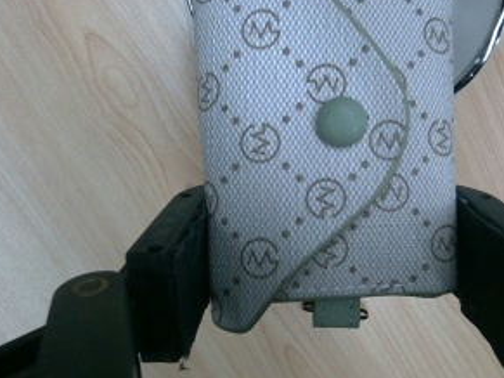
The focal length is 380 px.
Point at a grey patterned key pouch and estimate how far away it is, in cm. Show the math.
Position in the image: (323, 51)
Opposite edges: (205, 154), (450, 149)
Size in pixels = √((450 - 205)² + (154 - 149)²) = 245 px
Physical size ≈ 5.3 cm
Distance = focal length · physical size / size in pixels = 380 · 5.3 / 245 = 8.2 cm
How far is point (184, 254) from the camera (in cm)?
7.1
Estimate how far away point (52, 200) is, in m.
0.20
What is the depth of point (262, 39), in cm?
7.7
